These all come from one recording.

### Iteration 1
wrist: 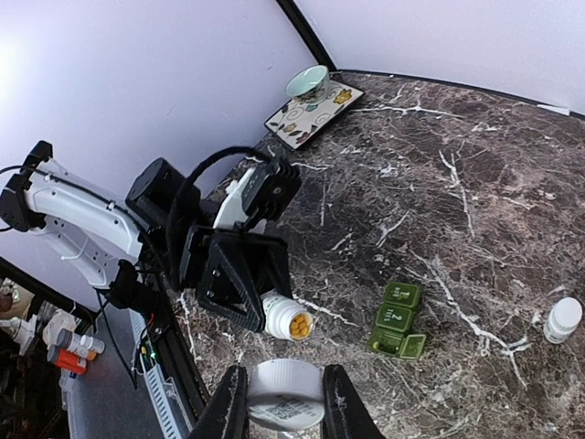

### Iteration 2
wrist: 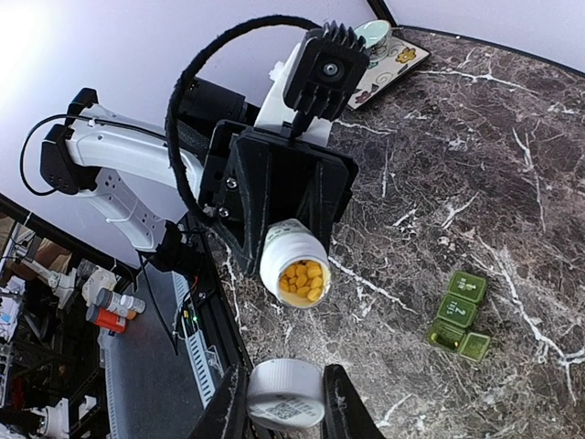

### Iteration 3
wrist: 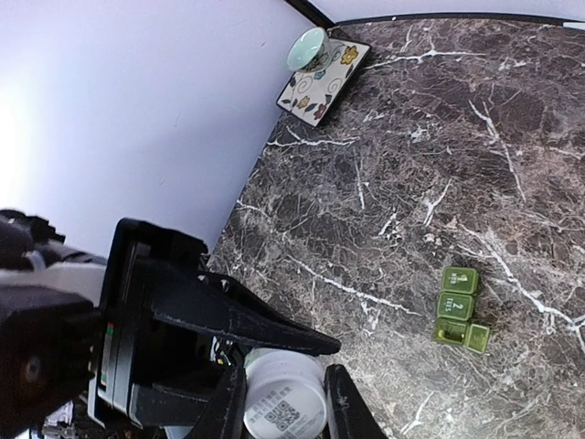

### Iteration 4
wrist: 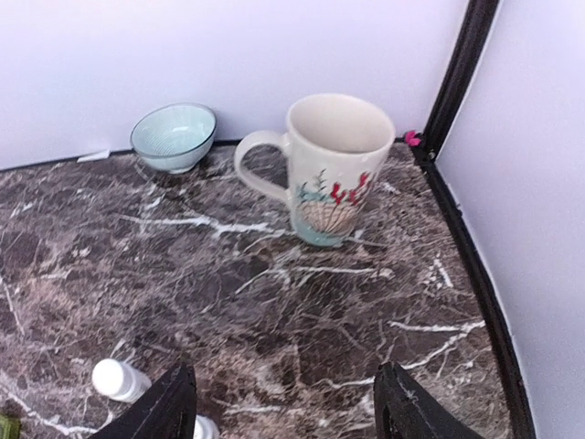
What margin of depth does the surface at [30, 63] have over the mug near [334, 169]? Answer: 6.4 cm
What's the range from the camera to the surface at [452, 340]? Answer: 27.5 cm
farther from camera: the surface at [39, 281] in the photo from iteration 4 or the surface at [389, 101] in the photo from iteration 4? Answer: The surface at [389, 101] in the photo from iteration 4
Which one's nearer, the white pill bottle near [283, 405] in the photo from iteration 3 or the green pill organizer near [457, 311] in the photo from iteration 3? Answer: The white pill bottle
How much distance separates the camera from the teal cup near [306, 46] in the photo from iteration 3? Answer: 63.4 cm
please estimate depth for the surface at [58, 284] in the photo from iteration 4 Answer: 29.3 cm
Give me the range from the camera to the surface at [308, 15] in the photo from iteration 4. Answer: 32.7 cm
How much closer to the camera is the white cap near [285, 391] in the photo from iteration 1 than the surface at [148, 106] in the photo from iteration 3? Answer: 55.2 cm
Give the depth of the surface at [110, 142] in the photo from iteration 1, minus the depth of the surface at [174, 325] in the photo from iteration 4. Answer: 37.0 cm
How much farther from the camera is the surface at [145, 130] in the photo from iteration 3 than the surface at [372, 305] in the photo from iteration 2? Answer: 26.2 cm
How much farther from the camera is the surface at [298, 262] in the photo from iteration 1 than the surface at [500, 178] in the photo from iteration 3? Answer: 17.9 cm
